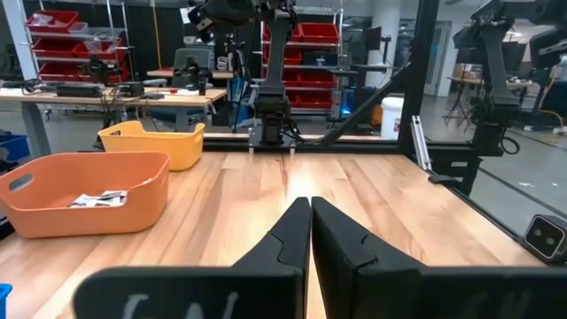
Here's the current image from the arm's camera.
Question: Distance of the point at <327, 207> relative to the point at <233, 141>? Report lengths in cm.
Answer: Just about 72.7 cm.

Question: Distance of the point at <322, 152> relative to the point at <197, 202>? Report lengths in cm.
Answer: Just about 38.5 cm.

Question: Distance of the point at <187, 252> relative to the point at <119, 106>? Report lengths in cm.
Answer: Just about 200.5 cm.

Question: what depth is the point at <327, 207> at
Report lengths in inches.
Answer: Close to 3.7 in.

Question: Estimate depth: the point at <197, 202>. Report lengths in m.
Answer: The depth is 0.499 m.

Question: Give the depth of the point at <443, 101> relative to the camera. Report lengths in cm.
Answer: The camera is 448.3 cm from the point at <443, 101>.

